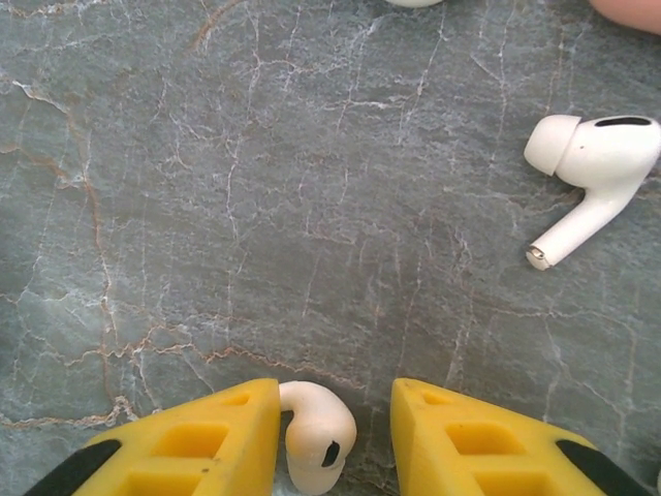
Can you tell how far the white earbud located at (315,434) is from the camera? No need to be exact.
About 8 cm from the camera.
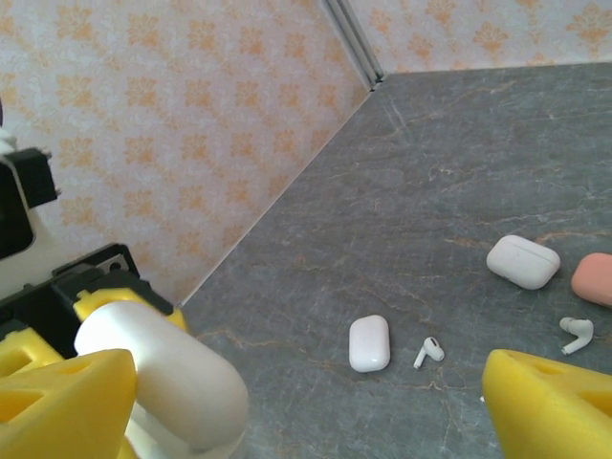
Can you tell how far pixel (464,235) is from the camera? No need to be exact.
About 43 cm from the camera.
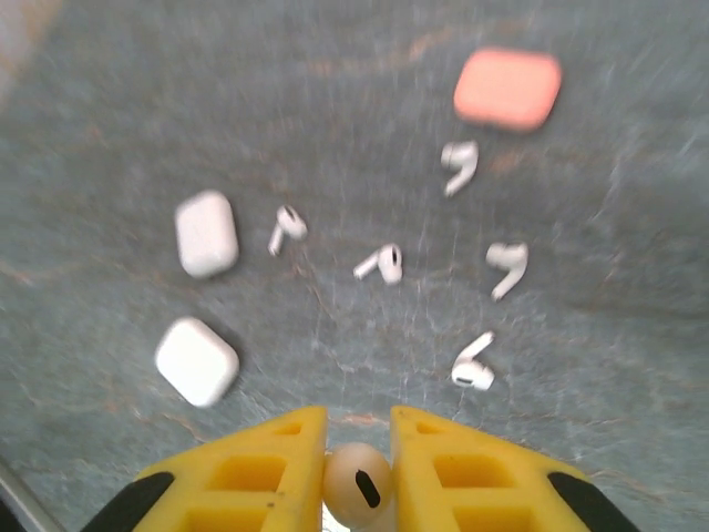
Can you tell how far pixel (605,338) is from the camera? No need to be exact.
About 23 cm from the camera.
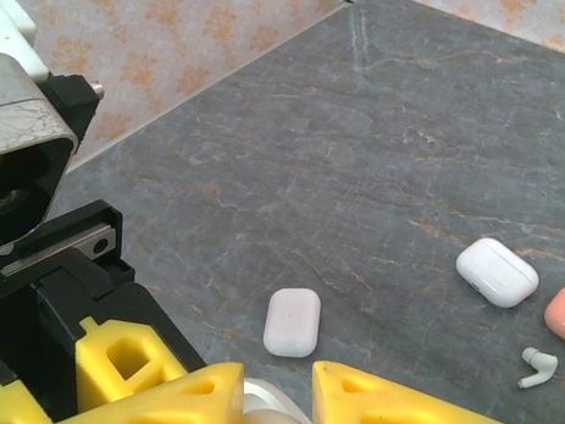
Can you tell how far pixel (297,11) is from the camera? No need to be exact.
About 80 cm from the camera.
